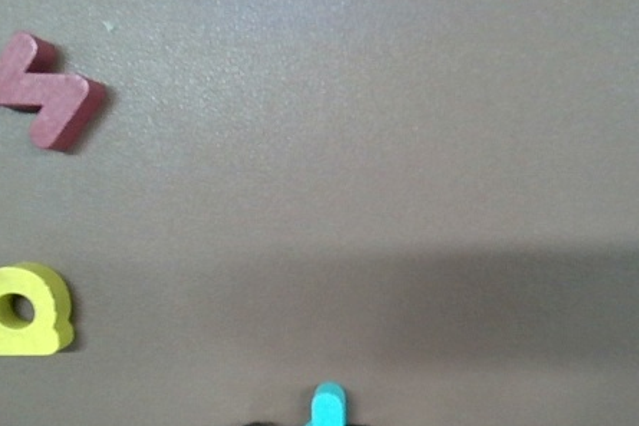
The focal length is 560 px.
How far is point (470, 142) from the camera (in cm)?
14.2
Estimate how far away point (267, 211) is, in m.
0.15
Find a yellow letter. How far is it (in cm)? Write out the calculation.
Location: (22, 310)
Edge pixels: (18, 264), (26, 356)
Apparent size = √((26 − 18)² + (356 − 264)²) = 92 px
Physical size ≈ 2.6 cm
Depth = focal length × physical size / apparent size = 560 × 2.6 / 92 = 15.8 cm
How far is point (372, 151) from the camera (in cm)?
14.4
